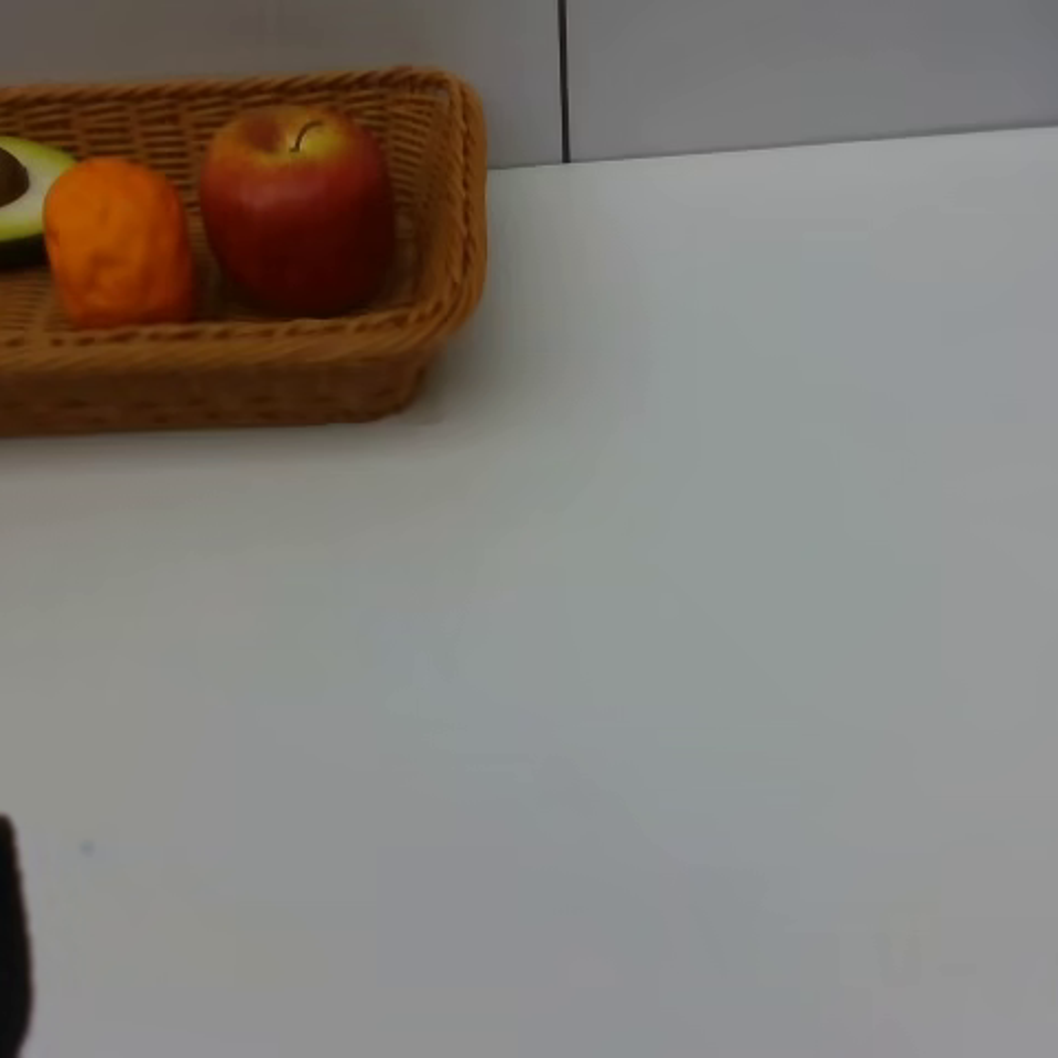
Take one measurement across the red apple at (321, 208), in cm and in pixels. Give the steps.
Real span ≈ 7.6 cm
Edge pixels: (207, 223), (390, 200)
Span in pixels = sqrt((390 - 207)^2 + (223 - 200)^2) = 184 px
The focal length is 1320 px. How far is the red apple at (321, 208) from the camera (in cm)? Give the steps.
Depth = focal length * real span / span in pixels = 1320 * 7.6 / 184 = 54.5 cm
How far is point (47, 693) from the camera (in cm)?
46.5
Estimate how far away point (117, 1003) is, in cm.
38.6
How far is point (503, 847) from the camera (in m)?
0.413
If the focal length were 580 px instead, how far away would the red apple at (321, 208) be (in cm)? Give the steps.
Depth = focal length * real span / span in pixels = 580 * 7.6 / 184 = 24.0 cm
